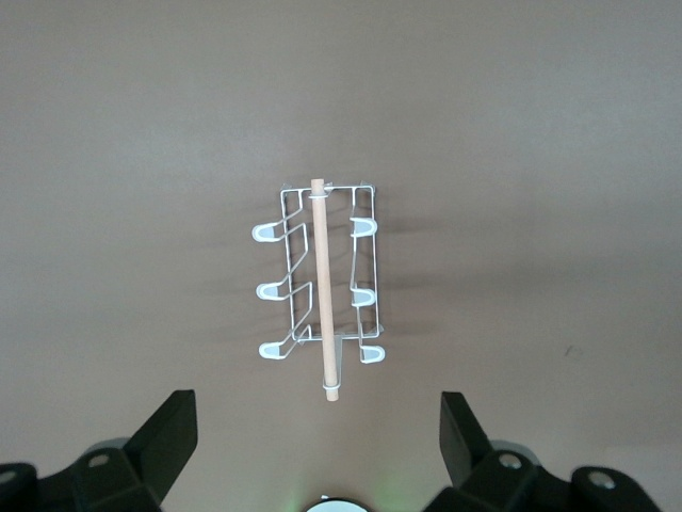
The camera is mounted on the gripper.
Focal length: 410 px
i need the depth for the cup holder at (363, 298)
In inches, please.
Roughly 18.3 in
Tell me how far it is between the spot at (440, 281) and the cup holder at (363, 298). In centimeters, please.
Roughly 20.0 cm
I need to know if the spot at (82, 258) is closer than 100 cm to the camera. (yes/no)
Yes
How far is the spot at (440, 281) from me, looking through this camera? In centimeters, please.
Roughly 62.1 cm
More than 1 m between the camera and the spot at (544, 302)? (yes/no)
No
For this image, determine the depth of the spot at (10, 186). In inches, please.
Roughly 23.9 in
